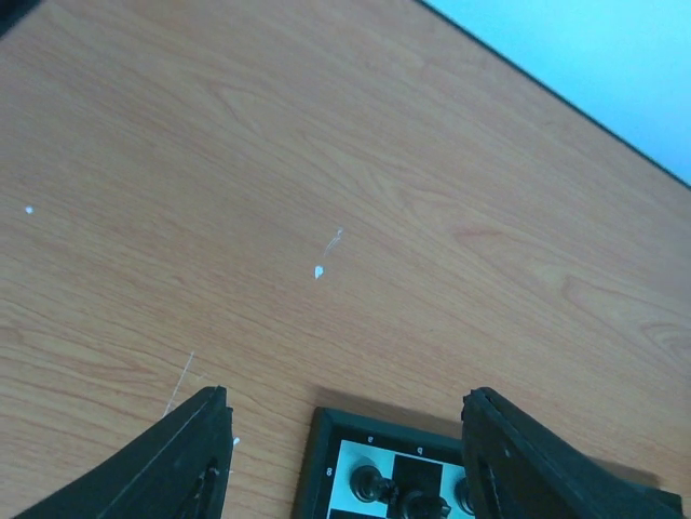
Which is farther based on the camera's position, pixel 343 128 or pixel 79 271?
pixel 343 128

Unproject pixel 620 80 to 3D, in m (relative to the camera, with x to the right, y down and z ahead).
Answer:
(0.283, -0.183, 0.424)

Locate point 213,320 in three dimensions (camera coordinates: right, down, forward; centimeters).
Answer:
(-7.2, 3.3, 23.5)

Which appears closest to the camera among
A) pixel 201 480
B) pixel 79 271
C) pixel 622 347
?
pixel 201 480

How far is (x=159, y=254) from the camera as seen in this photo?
0.772 feet

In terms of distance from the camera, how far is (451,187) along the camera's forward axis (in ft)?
1.094

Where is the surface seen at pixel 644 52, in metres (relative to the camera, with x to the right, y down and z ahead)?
(0.283, -0.195, 0.392)

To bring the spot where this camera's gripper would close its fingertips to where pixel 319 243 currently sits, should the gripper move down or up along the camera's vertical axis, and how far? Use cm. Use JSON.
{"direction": "up", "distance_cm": 4.6}

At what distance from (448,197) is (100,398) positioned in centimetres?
26.3

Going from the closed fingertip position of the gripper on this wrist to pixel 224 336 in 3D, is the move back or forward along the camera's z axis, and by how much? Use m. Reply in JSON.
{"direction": "forward", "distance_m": 0.140}

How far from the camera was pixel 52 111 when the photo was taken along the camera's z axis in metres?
0.238

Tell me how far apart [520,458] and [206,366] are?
0.190m

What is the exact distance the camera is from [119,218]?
0.765ft

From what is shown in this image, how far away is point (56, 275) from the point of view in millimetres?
213

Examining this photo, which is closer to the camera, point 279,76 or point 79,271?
point 79,271

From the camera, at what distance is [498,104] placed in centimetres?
38.6

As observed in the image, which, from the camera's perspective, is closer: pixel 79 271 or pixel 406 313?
pixel 79 271

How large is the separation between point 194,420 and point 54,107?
0.242 meters

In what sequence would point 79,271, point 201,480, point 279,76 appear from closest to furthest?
point 201,480, point 79,271, point 279,76

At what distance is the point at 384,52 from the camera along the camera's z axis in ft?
1.159

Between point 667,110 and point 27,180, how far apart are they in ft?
1.835

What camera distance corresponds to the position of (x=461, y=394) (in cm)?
27.9

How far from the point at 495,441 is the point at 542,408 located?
10.20 inches

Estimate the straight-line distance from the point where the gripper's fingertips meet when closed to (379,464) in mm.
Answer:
154

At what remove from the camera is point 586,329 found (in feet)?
1.118

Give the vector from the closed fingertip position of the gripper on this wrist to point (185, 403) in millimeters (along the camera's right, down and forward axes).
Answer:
(-33, -6, -11)

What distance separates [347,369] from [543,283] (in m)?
0.185
